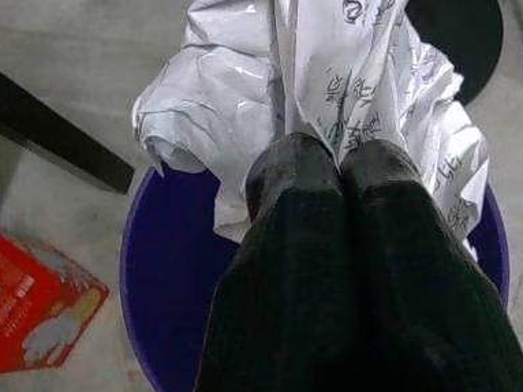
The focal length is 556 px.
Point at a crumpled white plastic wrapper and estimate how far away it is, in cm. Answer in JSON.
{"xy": [311, 74], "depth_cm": 11.7}
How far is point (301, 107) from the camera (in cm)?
11.4
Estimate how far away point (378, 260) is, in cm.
6.3
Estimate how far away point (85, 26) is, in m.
0.82
